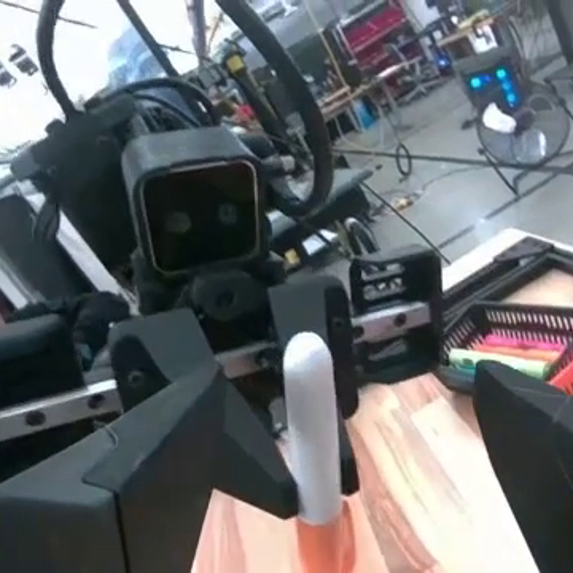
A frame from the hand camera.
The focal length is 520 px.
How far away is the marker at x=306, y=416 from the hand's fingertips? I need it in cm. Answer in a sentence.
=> The gap from the gripper tips to the marker at x=306, y=416 is around 1.3 cm.
